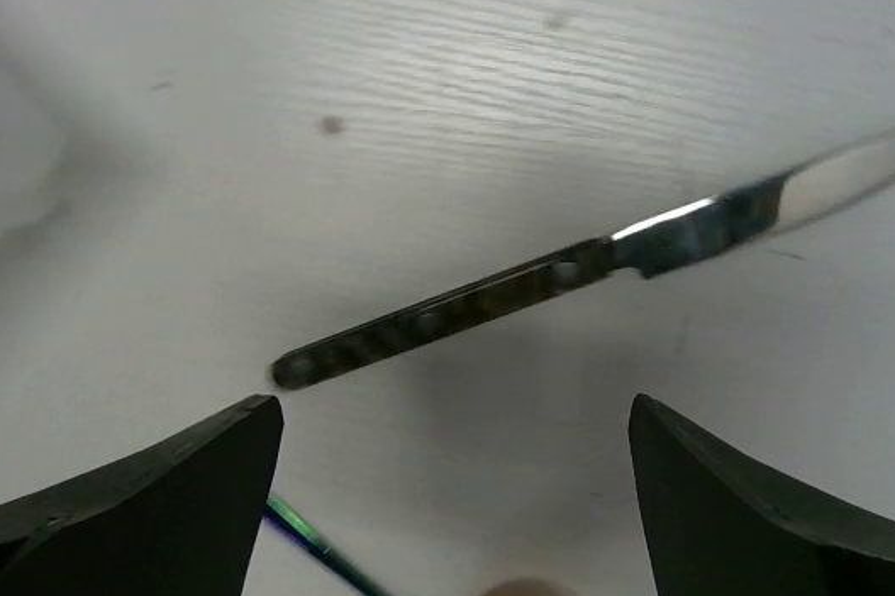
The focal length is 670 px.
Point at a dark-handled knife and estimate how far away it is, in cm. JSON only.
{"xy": [694, 232], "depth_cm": 20.1}
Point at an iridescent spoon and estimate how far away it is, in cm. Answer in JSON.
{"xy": [287, 520], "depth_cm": 24.2}
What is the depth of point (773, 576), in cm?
7.8
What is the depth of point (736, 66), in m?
0.187
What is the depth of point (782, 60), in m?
0.186
